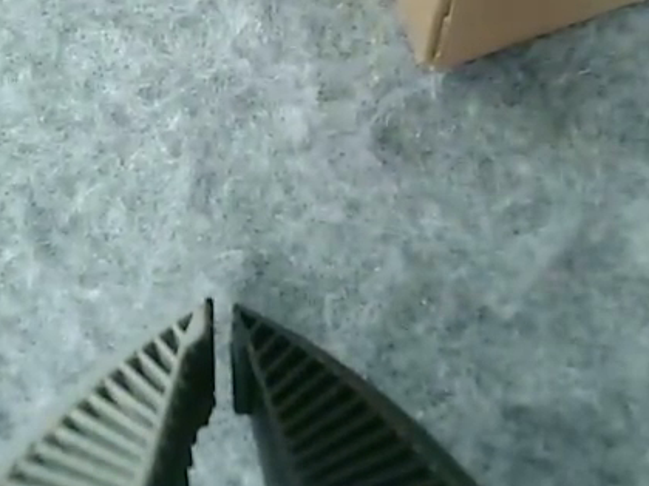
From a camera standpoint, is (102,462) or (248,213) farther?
(248,213)

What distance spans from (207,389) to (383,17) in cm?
10.0

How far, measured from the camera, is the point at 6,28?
17.7cm

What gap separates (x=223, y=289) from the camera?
0.515ft

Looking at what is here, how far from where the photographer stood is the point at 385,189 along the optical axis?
16.0 centimetres

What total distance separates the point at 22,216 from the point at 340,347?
82 mm

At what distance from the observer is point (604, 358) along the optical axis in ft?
0.49

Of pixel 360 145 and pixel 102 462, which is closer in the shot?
pixel 102 462

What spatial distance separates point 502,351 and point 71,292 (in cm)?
9.7

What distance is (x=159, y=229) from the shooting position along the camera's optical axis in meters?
0.16

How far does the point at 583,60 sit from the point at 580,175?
2.8cm

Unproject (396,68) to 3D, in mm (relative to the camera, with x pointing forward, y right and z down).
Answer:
(167, 17, -42)

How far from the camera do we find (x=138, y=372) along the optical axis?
0.368 ft

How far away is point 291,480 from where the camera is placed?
0.296 ft

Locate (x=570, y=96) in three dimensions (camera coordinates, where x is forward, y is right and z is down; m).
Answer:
(0.163, 0.057, -0.034)

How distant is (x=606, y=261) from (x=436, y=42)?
60 mm

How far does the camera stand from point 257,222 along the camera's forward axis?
0.525ft

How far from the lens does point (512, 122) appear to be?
0.16m

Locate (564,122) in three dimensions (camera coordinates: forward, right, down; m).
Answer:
(0.162, 0.055, -0.028)

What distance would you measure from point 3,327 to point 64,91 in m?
0.06

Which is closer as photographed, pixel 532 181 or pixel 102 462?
pixel 102 462
